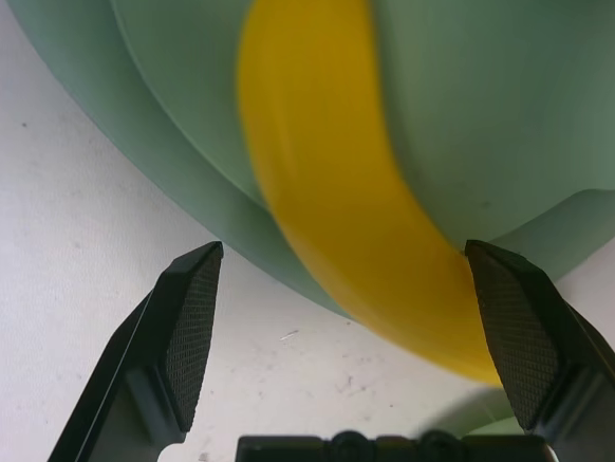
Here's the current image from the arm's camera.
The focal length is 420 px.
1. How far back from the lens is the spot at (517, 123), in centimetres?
13.1
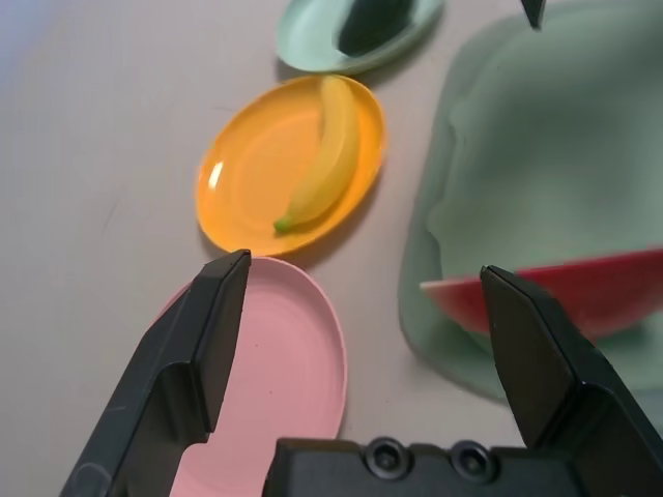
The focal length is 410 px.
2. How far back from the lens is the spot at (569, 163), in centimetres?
27.8
